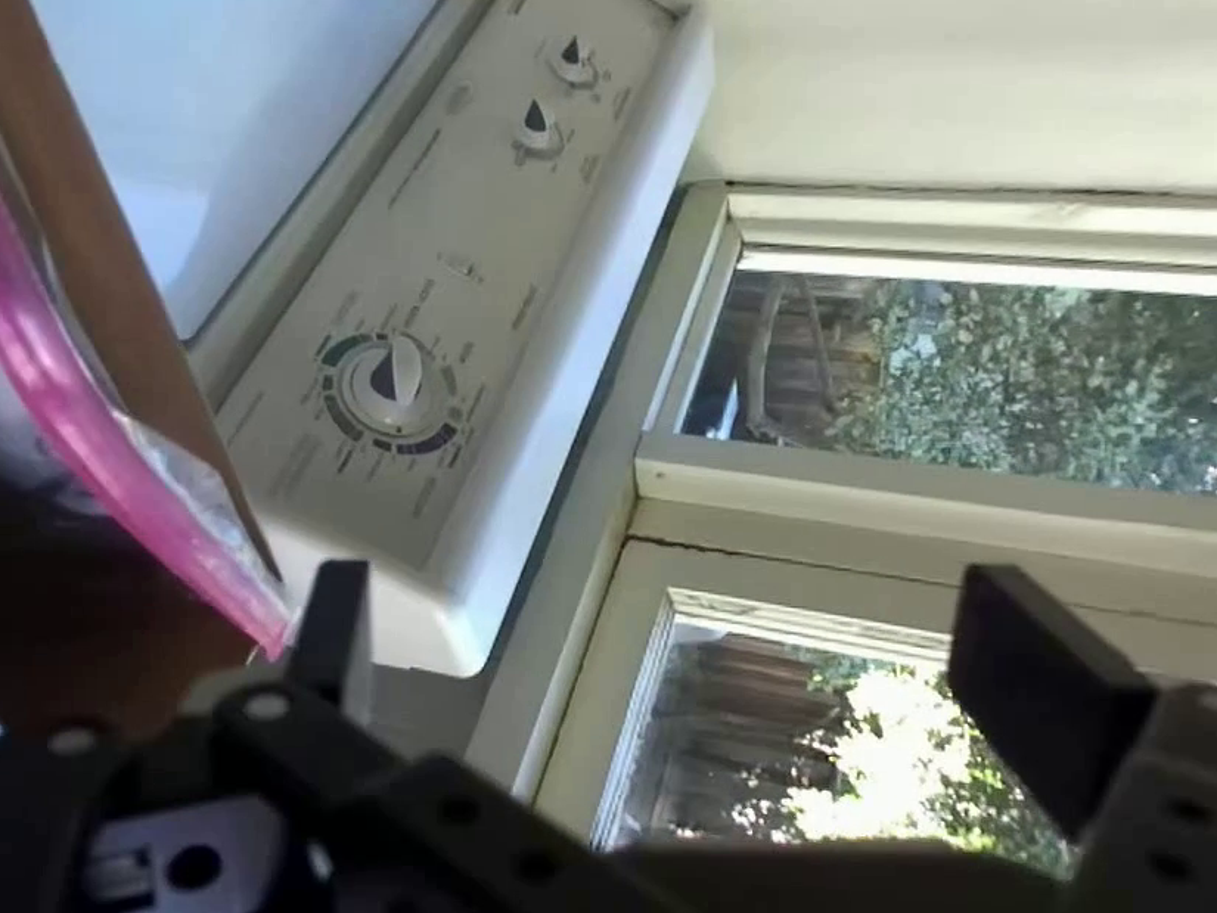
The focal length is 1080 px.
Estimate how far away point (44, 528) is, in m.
0.324
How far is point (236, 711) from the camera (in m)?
0.113
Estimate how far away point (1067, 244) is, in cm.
112.9
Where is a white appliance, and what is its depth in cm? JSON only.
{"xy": [412, 390], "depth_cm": 67.3}
